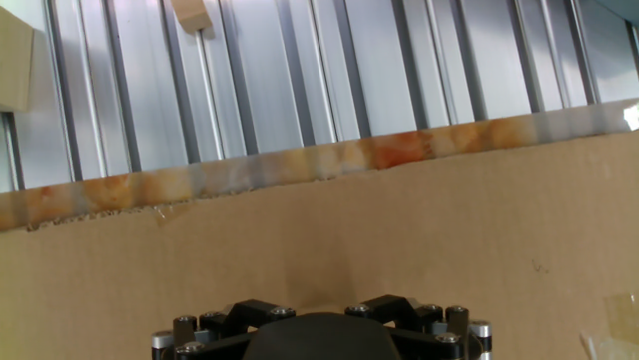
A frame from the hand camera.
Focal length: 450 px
Estimate the real-world distance between point (x=350, y=28) and point (x=303, y=271). In cm, please. Roughly is fine.
about 17 cm
How far would I have to move to get from point (x=221, y=287) to point (x=495, y=160) in a straight line? In cm, please. Roughly is fine.
about 20 cm
Checking: how far is point (x=350, y=28) from my camera right now? In cm, please. Roughly is fine.
about 32 cm
What is the depth value of point (x=495, y=160)? In cm, please. Roughly is fine.
about 31 cm
What's the camera depth reading for point (x=221, y=287)? In cm, please. Roughly is fine.
about 30 cm
What is the distance between the camera and point (x=34, y=63)? In cm, please. Roughly is fine.
about 31 cm
How far back from the lens is point (x=171, y=194)? In cm, please. Roughly is fine.
about 31 cm
For this image, determine the depth of point (x=413, y=162). In cm, please. Roughly is fine.
about 31 cm
